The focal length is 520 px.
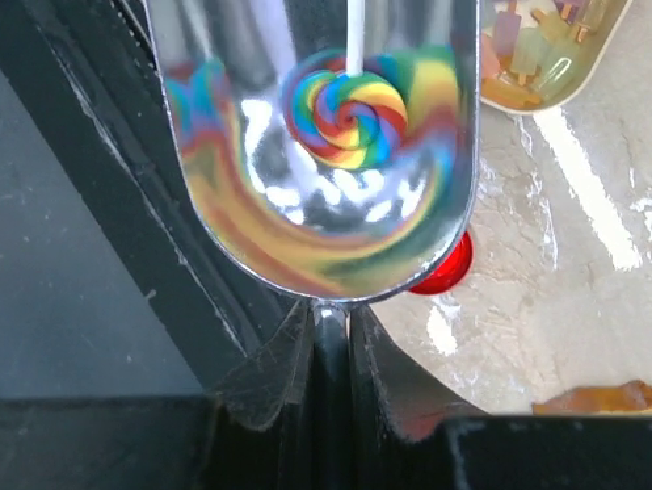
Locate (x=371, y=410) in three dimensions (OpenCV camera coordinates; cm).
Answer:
(0.7, 2.5, 7.7)

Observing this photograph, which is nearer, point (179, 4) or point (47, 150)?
point (179, 4)

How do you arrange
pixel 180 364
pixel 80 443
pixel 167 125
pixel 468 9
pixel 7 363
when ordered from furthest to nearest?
pixel 7 363 → pixel 180 364 → pixel 167 125 → pixel 468 9 → pixel 80 443

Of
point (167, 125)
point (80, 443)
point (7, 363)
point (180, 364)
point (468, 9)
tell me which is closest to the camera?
point (80, 443)

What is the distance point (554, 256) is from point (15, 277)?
17.05 inches

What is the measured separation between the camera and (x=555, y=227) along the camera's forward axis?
1.133 ft

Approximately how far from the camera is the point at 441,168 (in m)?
0.099

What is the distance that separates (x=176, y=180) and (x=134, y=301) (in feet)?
0.354

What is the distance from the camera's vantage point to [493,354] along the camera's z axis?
1.235ft

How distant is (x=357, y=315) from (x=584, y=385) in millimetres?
314

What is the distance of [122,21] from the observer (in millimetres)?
374

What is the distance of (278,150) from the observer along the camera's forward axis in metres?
0.101

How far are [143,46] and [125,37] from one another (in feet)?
0.048

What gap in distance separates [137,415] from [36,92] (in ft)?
1.446

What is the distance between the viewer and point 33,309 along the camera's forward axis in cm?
44.8

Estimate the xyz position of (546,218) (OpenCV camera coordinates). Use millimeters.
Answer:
(149, -18, 345)

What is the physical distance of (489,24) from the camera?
1.034 feet

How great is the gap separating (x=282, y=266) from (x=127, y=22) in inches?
13.53

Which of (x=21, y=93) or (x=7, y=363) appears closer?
(x=21, y=93)

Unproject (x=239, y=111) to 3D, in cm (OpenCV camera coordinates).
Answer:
(-1.6, -2.5, 9.8)

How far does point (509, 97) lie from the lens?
31.3 cm

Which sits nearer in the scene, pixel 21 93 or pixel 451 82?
pixel 451 82

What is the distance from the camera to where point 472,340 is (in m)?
0.378
